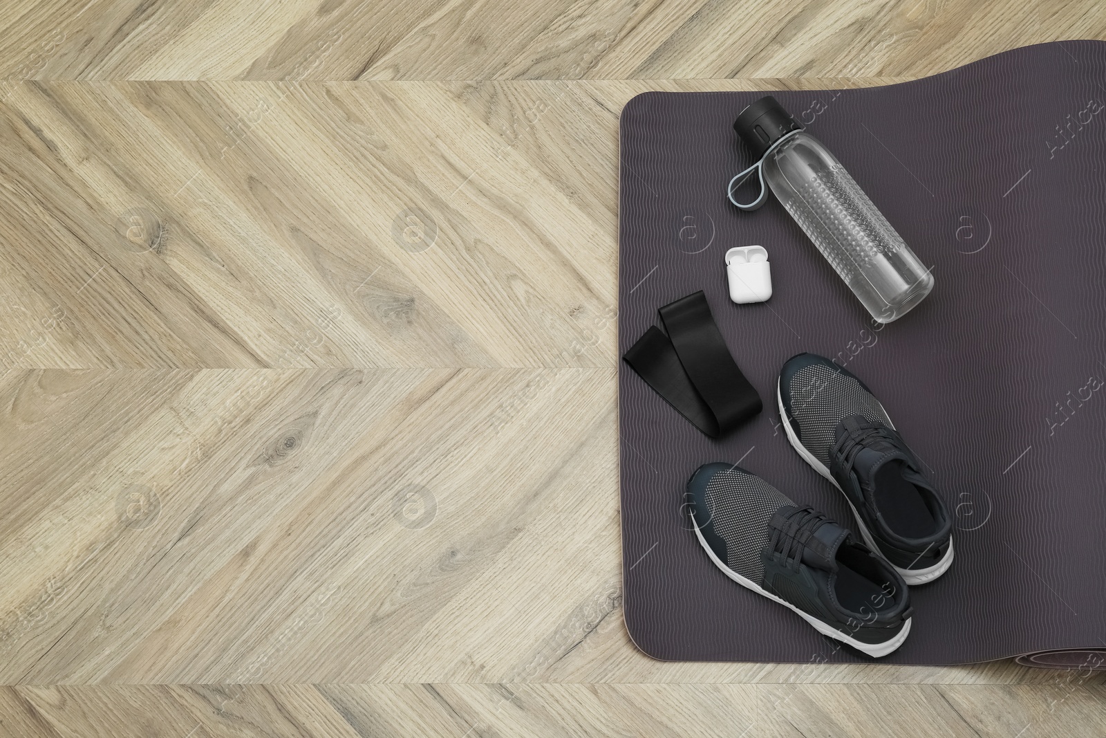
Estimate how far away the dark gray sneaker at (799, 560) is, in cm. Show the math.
Edge pixels: (686, 491), (910, 628)
Actual size across the view ≈ 35.1 cm
Size in the image = √((910 − 686)² + (628 − 491)²) = 263 px
Focal length ≈ 730 px
Distance from the camera = focal length × actual size ÷ size in the image = 730 × 35.1 ÷ 263 = 97.4 cm
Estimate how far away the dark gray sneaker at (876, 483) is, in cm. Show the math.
Edge pixels: (787, 359), (947, 570)
Actual size across the view ≈ 35.7 cm
Size in the image = √((947 − 787)² + (570 − 359)²) = 265 px
Distance from the camera = focal length × actual size ÷ size in the image = 730 × 35.7 ÷ 265 = 98.3 cm
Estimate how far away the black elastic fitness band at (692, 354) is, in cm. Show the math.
Edge pixels: (659, 308), (725, 432)
Actual size across the view ≈ 20.5 cm
Size in the image = √((725 − 659)² + (432 − 308)²) = 140 px
Distance from the camera = focal length × actual size ÷ size in the image = 730 × 20.5 ÷ 140 = 106.9 cm
